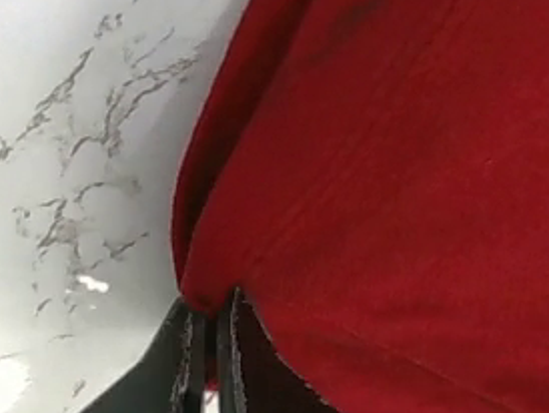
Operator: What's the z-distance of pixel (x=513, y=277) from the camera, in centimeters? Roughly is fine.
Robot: approx. 16 cm
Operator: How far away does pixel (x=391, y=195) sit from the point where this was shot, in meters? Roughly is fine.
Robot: approx. 0.15 m
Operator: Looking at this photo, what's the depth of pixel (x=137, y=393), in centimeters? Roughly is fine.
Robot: approx. 10 cm
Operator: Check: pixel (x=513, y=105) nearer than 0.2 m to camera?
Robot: yes
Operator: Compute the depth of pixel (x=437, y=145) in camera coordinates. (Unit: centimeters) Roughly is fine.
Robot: approx. 14 cm
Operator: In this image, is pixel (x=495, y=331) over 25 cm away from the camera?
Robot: no
